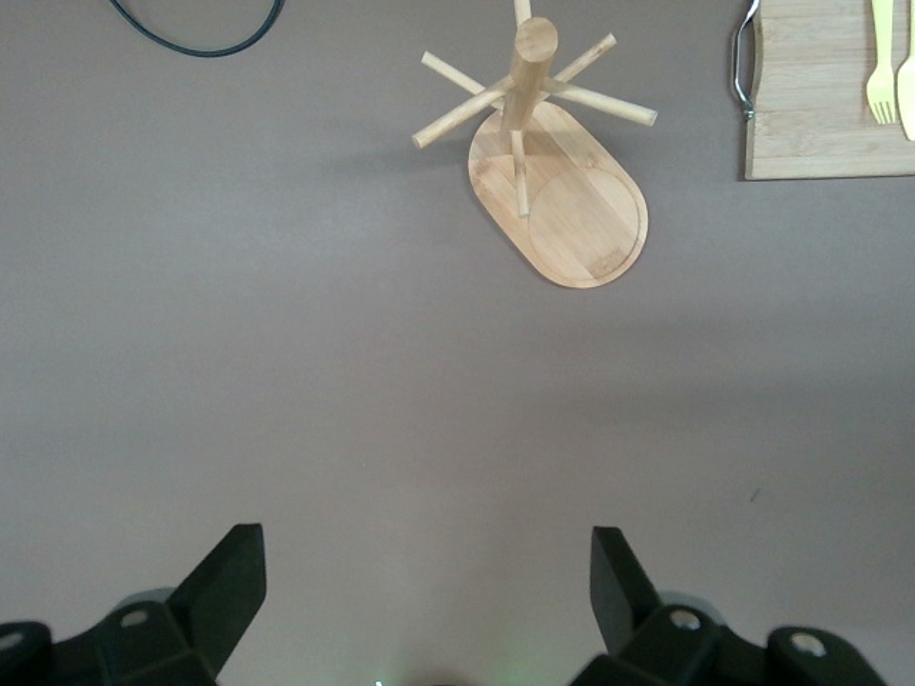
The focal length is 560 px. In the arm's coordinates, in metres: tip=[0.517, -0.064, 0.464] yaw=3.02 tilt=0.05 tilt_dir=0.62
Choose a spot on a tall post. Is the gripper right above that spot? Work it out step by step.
Tall post: at (535, 39)
Spot straight below the gripper: (468, 354)
Offset right in the picture ≈ 0.048 m
Offset up in the picture ≈ 0.214 m
Picture right, in the arm's axes = (cos(yaw), sin(yaw)) = (cos(3.02), sin(3.02)) = (-0.993, 0.121)
Picture up, in the arm's axes = (-sin(yaw), cos(yaw)) = (-0.121, -0.993)
Move = offset right × picture right + offset up × picture up = 0.048 × (-0.993, 0.121) + 0.214 × (-0.121, -0.993) = (-0.074, -0.207) m
New position = tip + move = (0.517, -0.064) + (-0.074, -0.207) = (0.443, -0.271) m
Length of the move = √((-0.074)² + (-0.207)²) = 0.220 m
Lined up (within 0.02 m)? 0.220 ≥ 0.02, so no
